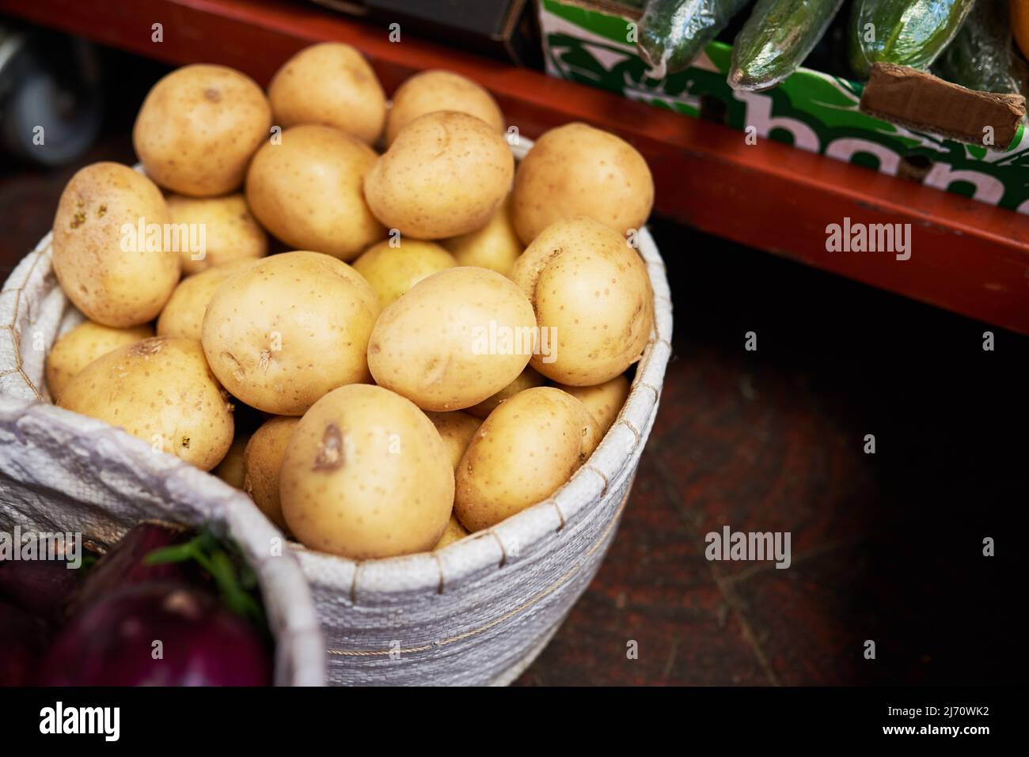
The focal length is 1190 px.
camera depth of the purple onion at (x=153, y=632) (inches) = 17.3
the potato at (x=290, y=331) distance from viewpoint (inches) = 22.1
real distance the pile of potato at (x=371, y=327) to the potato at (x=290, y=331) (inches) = 1.7
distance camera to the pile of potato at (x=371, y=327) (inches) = 23.1
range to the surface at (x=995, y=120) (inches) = 24.3
